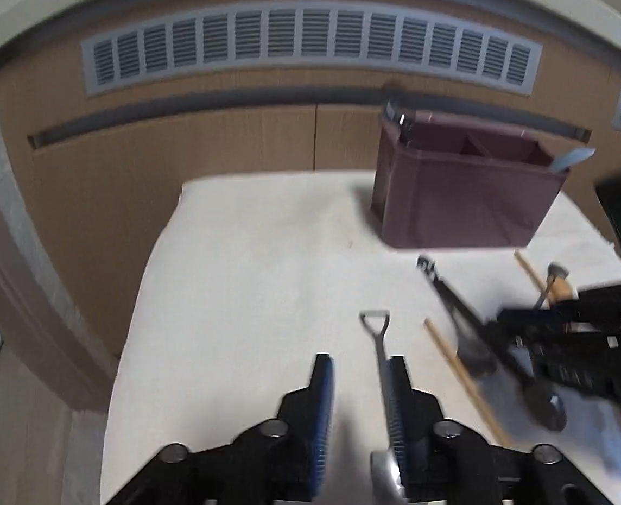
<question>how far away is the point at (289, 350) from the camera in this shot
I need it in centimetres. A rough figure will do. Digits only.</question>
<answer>23</answer>
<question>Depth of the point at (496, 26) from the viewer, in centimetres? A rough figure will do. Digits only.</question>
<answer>30</answer>
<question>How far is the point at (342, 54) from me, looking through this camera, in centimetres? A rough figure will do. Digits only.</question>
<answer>34</answer>
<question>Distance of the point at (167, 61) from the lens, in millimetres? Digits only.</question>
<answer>328</answer>
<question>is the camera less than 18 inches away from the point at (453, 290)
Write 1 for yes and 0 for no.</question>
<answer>1</answer>
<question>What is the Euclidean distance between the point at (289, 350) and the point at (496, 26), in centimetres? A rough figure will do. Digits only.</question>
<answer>44</answer>
